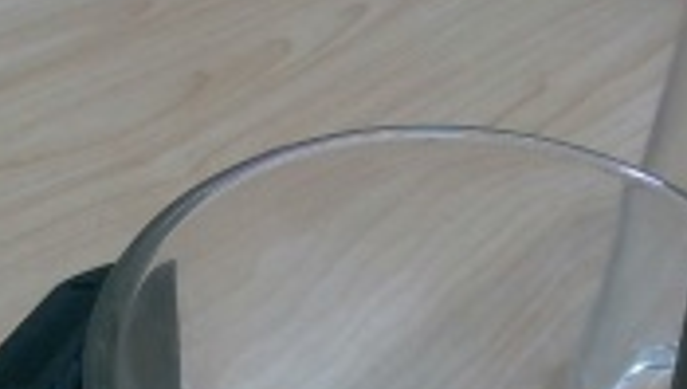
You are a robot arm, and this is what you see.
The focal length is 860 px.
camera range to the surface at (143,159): 11.1 inches
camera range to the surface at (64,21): 13.9 inches
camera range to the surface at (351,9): 14.8 inches
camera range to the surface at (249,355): 4.4 inches
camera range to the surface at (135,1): 14.7 inches
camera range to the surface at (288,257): 4.3 inches
